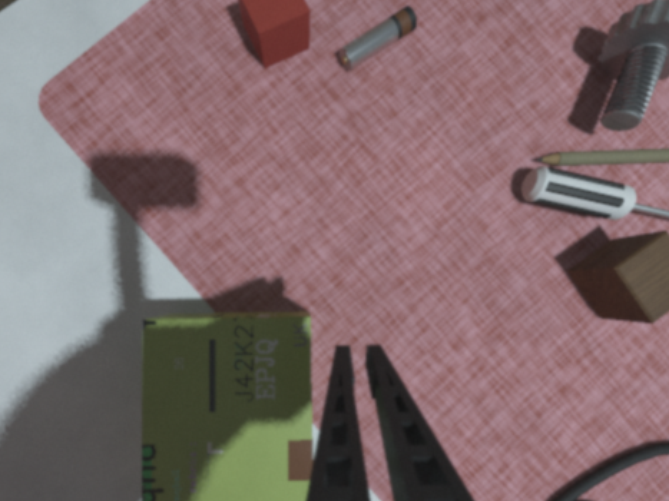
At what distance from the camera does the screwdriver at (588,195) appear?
Roughly 22.3cm from the viewpoint.

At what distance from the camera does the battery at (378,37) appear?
Roughly 23.1cm from the viewpoint.

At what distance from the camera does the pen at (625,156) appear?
Roughly 24.3cm from the viewpoint.

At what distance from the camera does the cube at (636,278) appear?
Roughly 20.4cm from the viewpoint.

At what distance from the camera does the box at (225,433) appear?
Roughly 17.1cm from the viewpoint.

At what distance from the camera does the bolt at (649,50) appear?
Roughly 22.7cm from the viewpoint.

